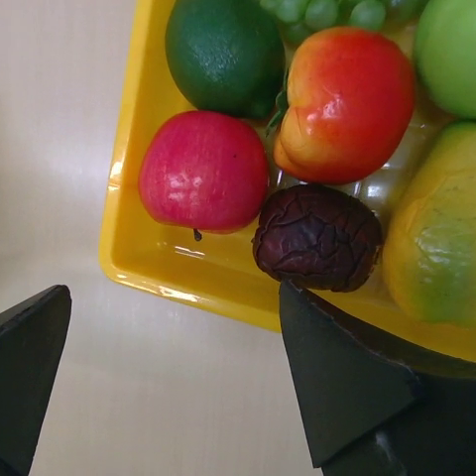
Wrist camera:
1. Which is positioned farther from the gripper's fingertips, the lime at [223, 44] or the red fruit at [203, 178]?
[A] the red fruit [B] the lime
[B]
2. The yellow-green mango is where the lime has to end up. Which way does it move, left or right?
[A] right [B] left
[A]
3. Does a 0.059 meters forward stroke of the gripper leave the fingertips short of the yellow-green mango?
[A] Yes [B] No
[B]
